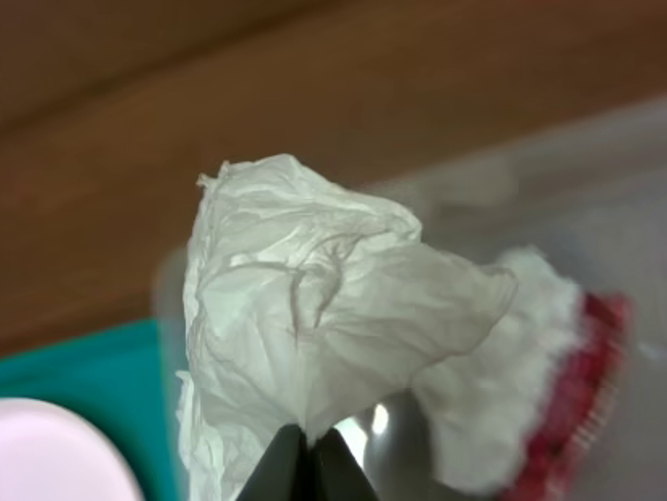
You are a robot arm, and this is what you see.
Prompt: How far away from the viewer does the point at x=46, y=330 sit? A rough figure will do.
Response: 14 inches.

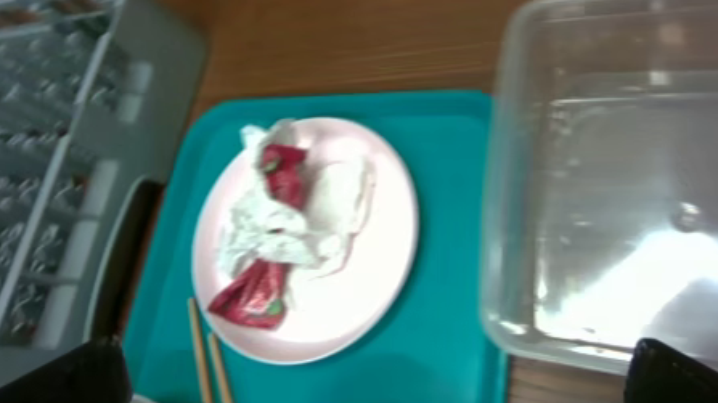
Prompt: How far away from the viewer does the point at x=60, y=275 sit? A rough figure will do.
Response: 16 inches.

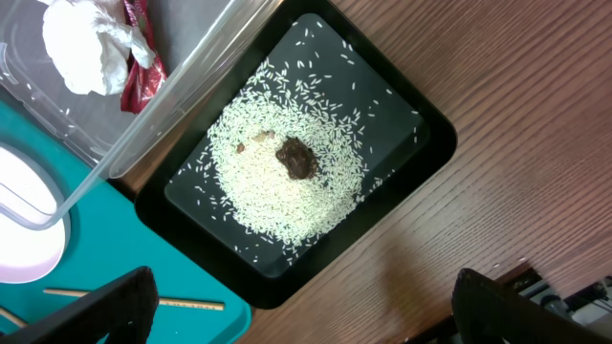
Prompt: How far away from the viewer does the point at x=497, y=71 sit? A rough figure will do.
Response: 11 inches.

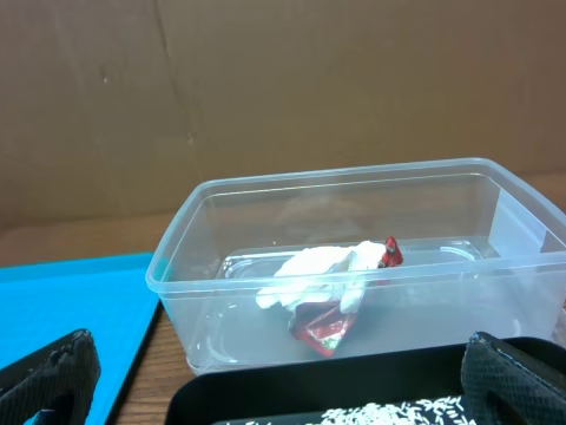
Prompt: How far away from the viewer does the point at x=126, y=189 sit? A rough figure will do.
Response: 25 inches.

